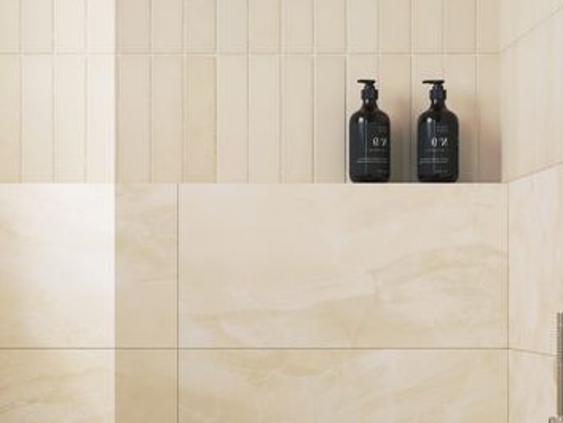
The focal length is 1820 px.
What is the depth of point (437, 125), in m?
2.29
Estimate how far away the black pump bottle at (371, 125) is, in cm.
225.8
